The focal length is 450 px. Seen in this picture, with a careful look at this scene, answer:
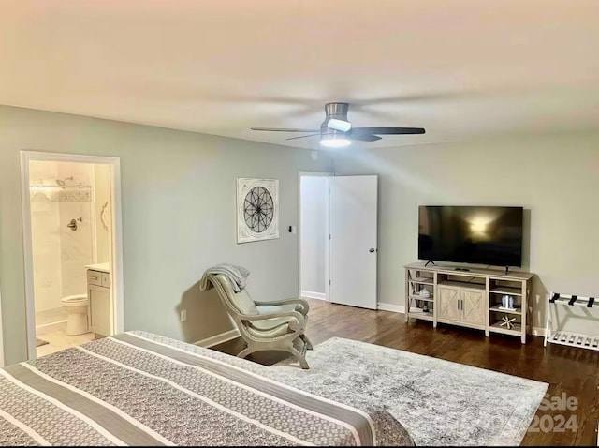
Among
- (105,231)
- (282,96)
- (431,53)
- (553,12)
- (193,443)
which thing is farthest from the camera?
(105,231)

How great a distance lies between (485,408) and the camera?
3.37 metres

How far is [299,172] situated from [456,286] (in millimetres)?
2552

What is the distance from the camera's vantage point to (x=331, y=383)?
154 inches

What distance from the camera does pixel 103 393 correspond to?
84.2 inches

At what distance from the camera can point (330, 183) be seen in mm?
6879

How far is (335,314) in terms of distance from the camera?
20.7ft

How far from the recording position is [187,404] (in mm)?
1962

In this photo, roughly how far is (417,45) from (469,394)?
286 cm

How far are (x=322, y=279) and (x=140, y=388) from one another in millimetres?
5179

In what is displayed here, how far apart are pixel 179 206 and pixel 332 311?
2.90 meters

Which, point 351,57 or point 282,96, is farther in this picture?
point 282,96

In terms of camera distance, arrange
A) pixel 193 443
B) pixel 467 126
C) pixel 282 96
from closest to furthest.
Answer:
pixel 193 443, pixel 282 96, pixel 467 126

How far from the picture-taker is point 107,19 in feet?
5.72

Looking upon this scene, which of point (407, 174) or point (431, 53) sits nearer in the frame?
point (431, 53)

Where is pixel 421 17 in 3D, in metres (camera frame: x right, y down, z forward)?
(0.48, -0.81, 1.74)

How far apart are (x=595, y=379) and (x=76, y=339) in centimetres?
537

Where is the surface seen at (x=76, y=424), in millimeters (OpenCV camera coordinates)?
(-796, 712, 1588)

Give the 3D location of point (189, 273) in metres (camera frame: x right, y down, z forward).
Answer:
(-1.18, 0.53, 4.79)

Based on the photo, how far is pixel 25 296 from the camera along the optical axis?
3.48 m

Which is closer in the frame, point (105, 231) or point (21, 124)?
point (21, 124)

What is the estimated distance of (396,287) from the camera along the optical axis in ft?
21.2

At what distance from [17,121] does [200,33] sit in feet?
7.42
